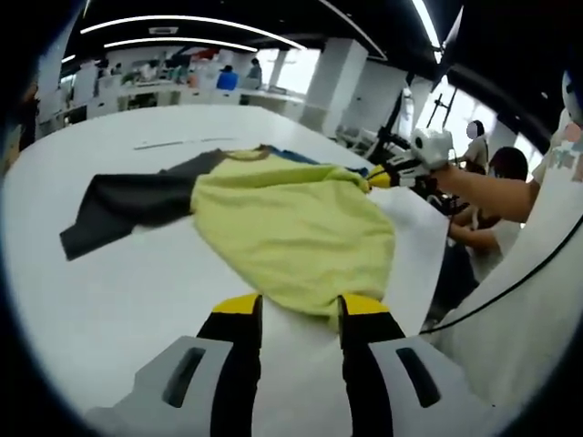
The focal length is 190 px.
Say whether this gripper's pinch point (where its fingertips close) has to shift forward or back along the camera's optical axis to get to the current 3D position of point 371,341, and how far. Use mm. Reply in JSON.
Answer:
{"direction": "back", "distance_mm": 61}

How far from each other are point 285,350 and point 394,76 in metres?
5.207

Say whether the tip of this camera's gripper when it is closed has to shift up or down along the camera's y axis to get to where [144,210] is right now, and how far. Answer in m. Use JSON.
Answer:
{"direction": "up", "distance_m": 0.055}

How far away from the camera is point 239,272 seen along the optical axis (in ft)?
0.593

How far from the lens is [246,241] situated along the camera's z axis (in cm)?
21.1

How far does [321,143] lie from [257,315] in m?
0.686

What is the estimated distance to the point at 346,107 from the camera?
12.731 ft

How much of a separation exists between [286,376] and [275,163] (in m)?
0.373

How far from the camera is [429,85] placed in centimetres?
291.2

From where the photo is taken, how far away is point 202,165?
31.0 cm

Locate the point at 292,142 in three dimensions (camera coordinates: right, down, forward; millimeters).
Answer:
(-22, -230, 586)

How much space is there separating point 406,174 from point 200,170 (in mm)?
373

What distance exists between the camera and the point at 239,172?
295 mm

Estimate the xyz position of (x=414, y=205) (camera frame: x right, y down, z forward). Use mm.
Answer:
(336, -28, 494)

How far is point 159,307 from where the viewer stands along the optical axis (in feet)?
0.398

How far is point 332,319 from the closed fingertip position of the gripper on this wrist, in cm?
7.2

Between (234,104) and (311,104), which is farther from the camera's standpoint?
(311,104)

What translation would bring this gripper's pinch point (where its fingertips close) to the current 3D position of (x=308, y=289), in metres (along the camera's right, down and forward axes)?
(0.011, 0.025, 0.061)

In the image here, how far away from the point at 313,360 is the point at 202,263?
140 millimetres

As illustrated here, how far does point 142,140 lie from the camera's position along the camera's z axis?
33.7 cm

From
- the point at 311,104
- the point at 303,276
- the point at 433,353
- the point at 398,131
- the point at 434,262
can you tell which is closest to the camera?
the point at 433,353

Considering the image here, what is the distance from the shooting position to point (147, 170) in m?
0.257

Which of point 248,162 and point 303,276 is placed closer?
point 303,276

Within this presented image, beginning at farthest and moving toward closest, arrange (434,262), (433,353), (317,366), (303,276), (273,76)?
(273,76)
(434,262)
(303,276)
(317,366)
(433,353)

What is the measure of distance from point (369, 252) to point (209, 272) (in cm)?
20.6

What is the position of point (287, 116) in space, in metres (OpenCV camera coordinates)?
(-0.197, -1.568, 2.819)

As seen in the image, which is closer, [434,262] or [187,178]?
[187,178]
